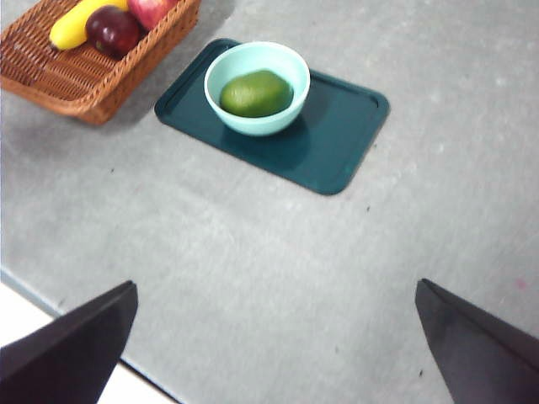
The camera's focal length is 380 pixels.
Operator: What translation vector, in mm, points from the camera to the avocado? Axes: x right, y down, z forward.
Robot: (-21, -120, 426)
